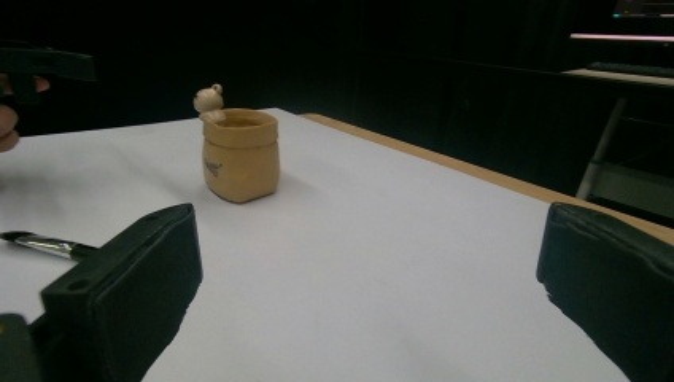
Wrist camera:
Going from the top of the image toward the bottom, which do you get to later: the tan sack-shaped cup at (242, 166) or the black pen at (69, 250)? The black pen.
If a detector's box slid from the tan sack-shaped cup at (242, 166) onto the black pen at (69, 250) by mistake, did it slide left or right? Left.
Within the frame, could more equal-width items be lined up side by side to the right of the black pen at (69, 250) than to its left? Yes.
